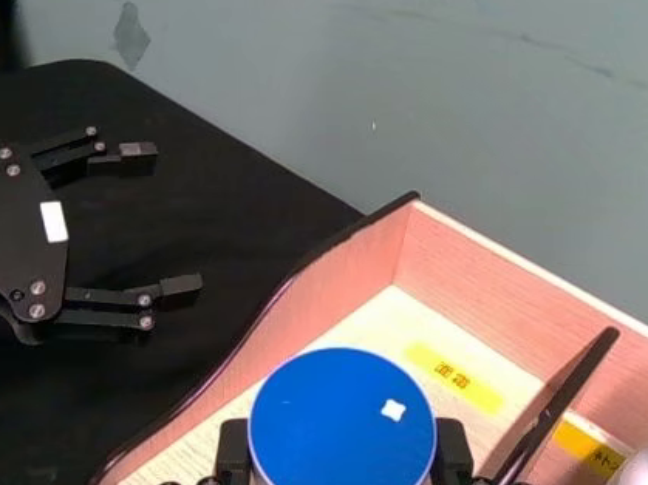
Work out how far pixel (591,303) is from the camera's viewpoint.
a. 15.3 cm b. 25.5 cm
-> b
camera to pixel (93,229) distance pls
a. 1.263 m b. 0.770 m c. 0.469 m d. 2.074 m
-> c
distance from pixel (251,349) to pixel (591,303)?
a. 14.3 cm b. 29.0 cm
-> a
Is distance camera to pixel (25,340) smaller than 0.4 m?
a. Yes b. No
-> a
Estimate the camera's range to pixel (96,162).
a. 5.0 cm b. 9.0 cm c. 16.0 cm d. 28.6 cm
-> d
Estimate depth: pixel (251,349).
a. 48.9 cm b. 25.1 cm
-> b
